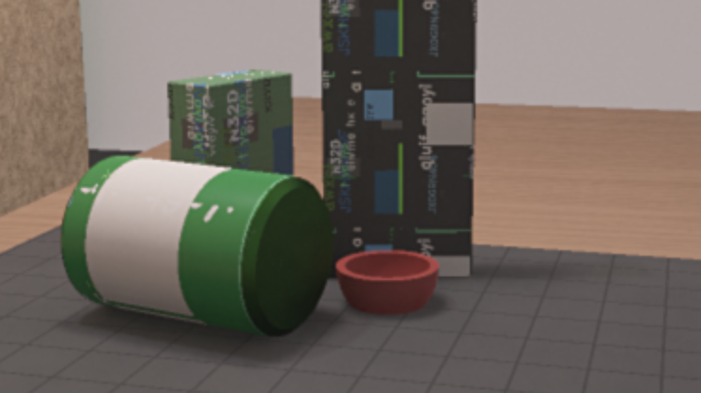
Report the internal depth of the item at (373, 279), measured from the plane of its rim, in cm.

1.8 cm

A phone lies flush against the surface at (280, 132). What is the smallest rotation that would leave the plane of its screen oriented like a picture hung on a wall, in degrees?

0°

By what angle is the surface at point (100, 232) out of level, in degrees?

74°

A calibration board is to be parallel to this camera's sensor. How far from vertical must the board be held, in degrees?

13°

